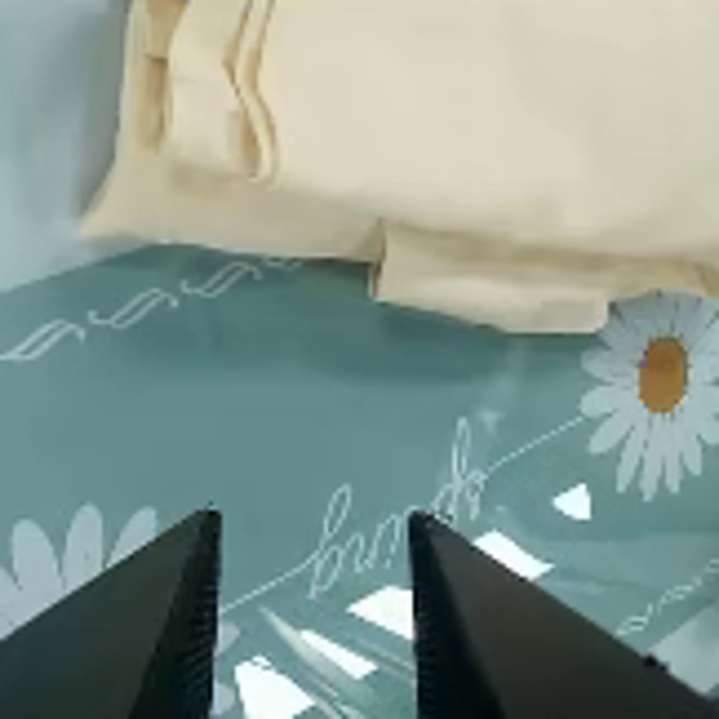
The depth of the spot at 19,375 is 32.8 cm.
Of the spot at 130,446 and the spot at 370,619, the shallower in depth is the spot at 130,446.
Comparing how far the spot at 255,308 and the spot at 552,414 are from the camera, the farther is the spot at 552,414.
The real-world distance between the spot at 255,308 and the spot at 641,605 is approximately 26.4 cm.
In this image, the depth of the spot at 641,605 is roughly 52.0 cm.
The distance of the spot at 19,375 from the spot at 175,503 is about 7.1 cm.
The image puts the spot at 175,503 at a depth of 36.4 cm.
